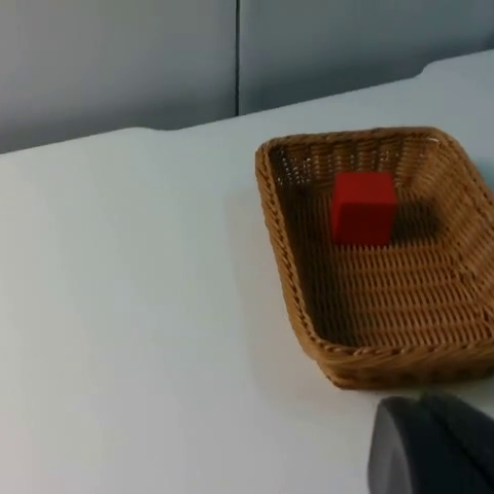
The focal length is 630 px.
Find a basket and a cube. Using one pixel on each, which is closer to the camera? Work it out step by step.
Basket: pixel (294, 268), depth ≈ 51.8 cm
Cube: pixel (362, 208), depth ≈ 58.1 cm
Comparison: 51.8 < 58.1
Closer: basket
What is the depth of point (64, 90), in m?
0.790
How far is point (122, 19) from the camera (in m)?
0.753
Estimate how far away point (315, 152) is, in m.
0.647
